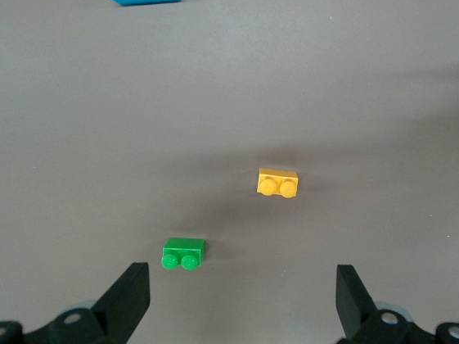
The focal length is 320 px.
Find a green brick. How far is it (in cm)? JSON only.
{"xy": [182, 251], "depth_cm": 51.8}
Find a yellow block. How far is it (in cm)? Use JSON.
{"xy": [275, 182], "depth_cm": 49.1}
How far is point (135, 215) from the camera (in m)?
0.542
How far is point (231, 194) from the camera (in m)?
0.540
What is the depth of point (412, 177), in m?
0.542
